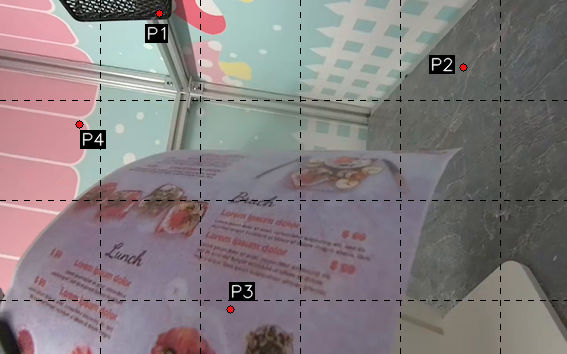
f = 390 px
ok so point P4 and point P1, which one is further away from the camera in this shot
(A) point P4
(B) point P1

(A)

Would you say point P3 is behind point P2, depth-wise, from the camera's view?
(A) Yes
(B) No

(B)

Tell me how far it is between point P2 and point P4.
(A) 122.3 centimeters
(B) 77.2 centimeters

(B)

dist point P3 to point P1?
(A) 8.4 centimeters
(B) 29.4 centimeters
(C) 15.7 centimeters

(B)

